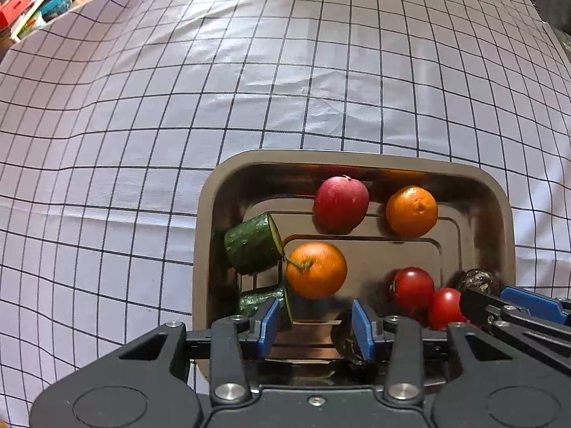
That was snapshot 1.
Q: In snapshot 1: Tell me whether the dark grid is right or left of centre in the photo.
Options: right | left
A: left
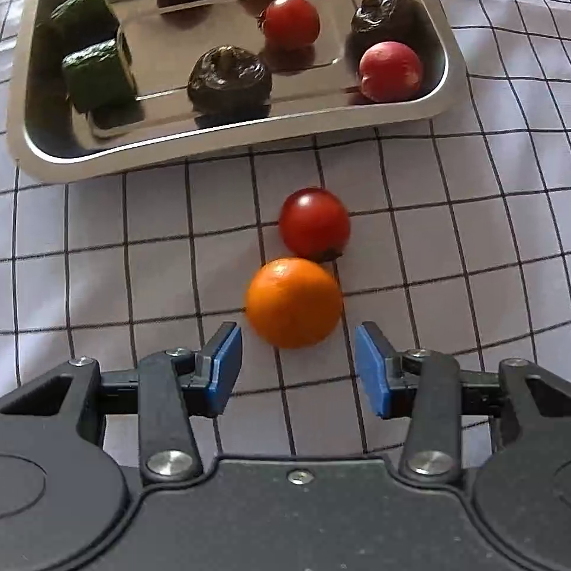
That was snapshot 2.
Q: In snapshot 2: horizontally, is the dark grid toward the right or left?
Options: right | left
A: right
